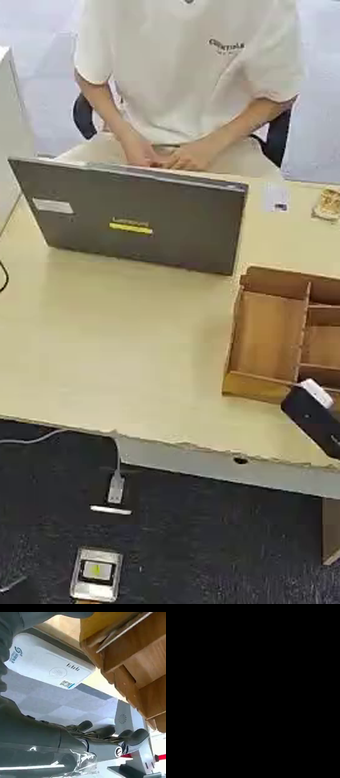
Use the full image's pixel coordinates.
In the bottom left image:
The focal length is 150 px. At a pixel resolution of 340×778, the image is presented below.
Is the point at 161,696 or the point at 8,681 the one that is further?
the point at 8,681

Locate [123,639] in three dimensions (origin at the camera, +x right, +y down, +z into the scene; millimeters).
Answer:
(44, -61, 159)

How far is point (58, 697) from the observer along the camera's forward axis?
222.4 centimetres

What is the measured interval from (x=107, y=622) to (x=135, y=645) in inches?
1.36

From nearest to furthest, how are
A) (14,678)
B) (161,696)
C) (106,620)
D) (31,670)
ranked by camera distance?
(106,620) < (161,696) < (31,670) < (14,678)

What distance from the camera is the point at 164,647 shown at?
171 millimetres

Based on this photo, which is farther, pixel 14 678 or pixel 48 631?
pixel 14 678

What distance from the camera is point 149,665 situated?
0.194 m

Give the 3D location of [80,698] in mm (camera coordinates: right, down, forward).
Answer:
(-30, 55, 2276)

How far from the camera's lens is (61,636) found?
23.1 centimetres

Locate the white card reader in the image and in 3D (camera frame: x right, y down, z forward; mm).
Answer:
[49, 667], at (-52, -43, 248)

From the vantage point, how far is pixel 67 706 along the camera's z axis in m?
2.484

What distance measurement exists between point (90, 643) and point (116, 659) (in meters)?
0.032

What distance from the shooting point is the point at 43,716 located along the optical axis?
2794 mm

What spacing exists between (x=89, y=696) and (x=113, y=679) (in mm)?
2057

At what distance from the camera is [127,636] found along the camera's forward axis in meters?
0.155

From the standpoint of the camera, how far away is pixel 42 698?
2.216 metres

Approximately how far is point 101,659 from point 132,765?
1.209m
